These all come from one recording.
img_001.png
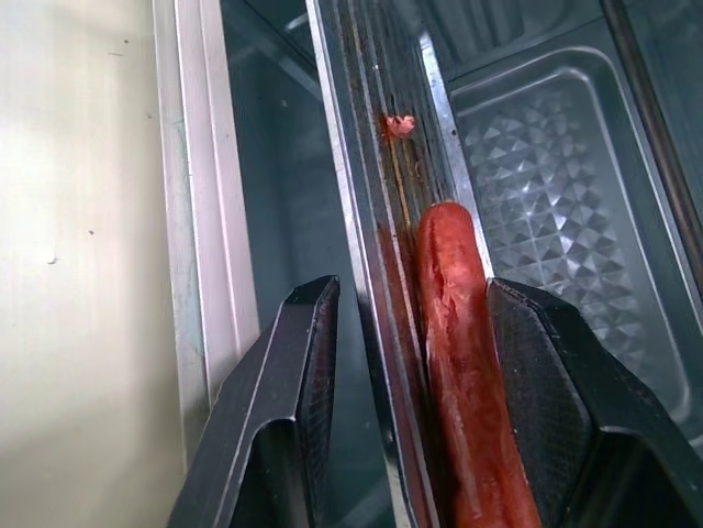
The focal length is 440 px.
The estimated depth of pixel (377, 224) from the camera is 102 mm.
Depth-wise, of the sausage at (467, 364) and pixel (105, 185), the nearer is the sausage at (467, 364).
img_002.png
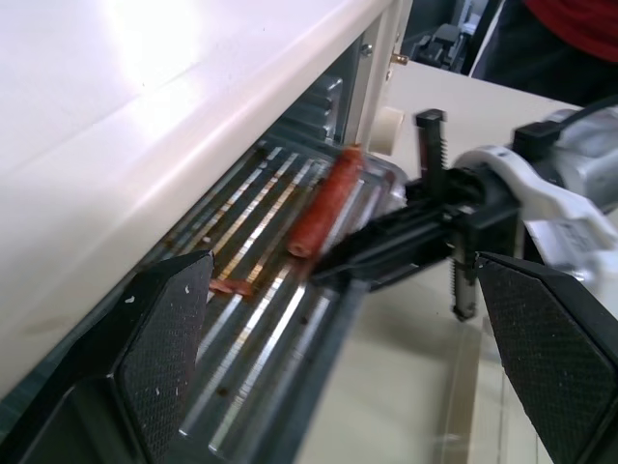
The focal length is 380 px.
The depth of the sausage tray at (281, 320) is 180 mm.
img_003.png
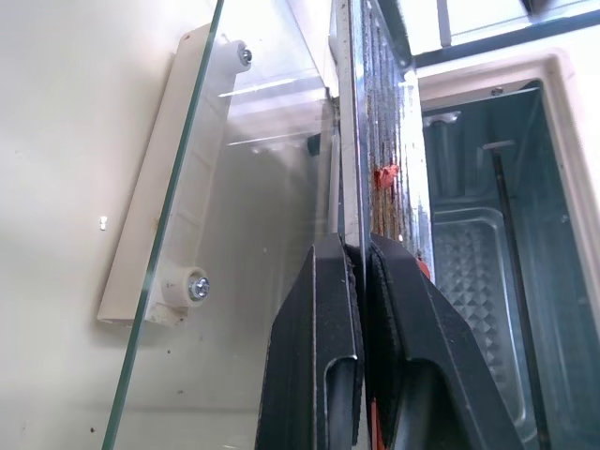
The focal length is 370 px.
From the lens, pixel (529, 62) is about 235 mm away.
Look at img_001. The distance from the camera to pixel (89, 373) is 106 mm.
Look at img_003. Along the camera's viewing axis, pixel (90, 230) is 140 mm out.
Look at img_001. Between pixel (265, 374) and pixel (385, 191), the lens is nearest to pixel (265, 374).
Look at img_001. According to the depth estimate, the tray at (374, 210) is 102 mm from the camera.
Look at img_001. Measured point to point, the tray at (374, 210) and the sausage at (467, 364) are 41 mm apart.
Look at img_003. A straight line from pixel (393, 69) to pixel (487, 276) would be 251 mm long.
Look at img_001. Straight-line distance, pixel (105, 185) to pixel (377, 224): 84 mm.
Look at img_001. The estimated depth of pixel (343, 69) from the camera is 112 mm.
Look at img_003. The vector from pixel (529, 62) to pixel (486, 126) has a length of 53 mm.
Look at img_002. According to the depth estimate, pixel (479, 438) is 217 mm from the camera.
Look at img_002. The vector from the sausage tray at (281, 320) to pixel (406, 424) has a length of 106 mm.
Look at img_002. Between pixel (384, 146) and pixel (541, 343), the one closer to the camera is pixel (541, 343).
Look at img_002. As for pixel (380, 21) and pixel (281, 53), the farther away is pixel (380, 21).
